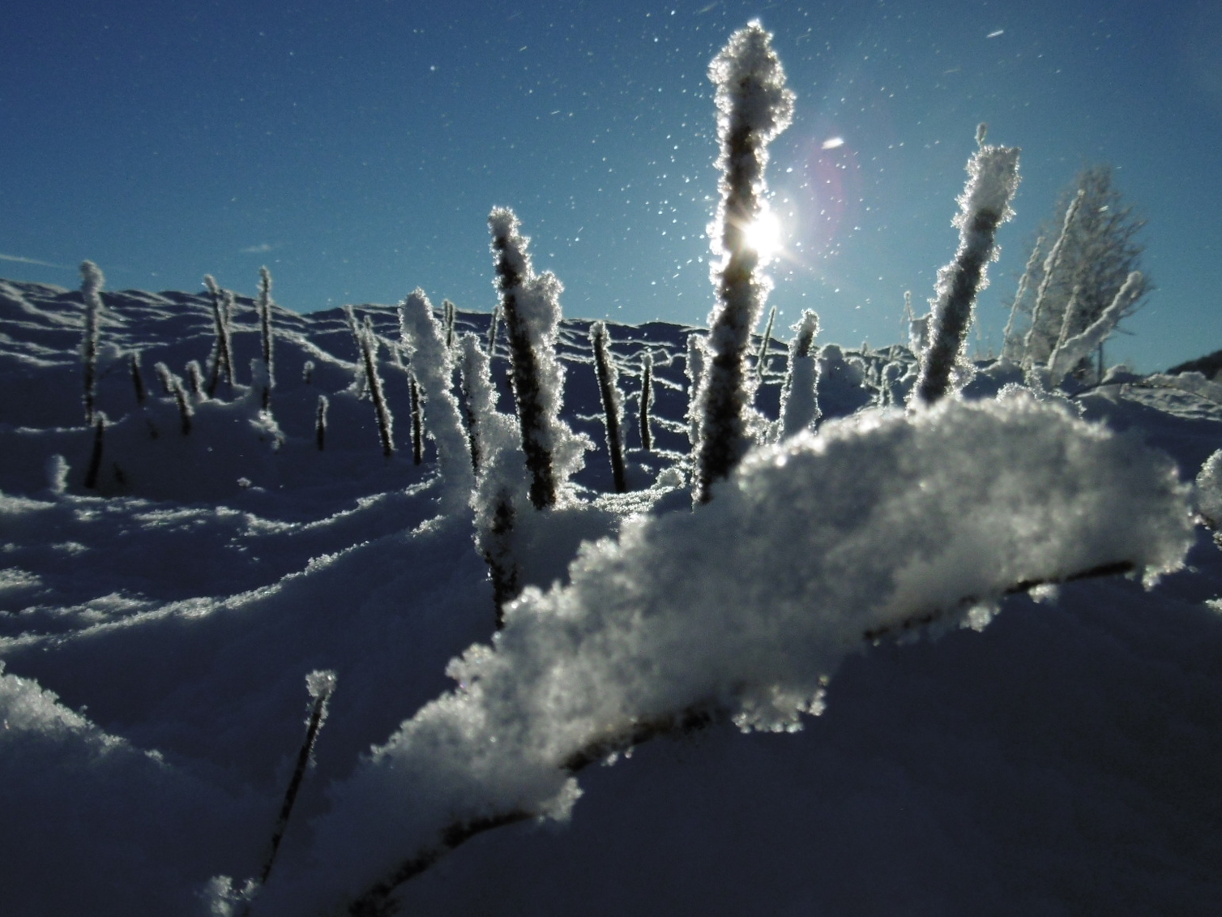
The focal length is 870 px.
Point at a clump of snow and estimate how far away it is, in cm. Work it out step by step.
Position in the image: (749, 611)
Opposite edges: (263, 897), (1119, 436)
Size in the image = √((1119 − 263)² + (897 − 436)²) = 972 px
Real size ≈ 17.3 cm
Distance from the camera = focal length × real size / size in the image = 870 × 17.3 / 972 = 15.5 cm
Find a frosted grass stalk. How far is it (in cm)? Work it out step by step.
Position in the image: (730, 245)
Opposite edges: (707, 498), (756, 21)
Size in the image = √((756 − 707)² + (498 − 21)²) = 480 px
Real size ≈ 14.3 cm
Distance from the camera = focal length × real size / size in the image = 870 × 14.3 / 480 = 25.9 cm
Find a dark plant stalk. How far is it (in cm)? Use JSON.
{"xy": [574, 762], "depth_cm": 16.1}
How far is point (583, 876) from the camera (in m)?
0.205
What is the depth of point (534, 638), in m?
0.163
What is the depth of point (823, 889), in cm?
19.4
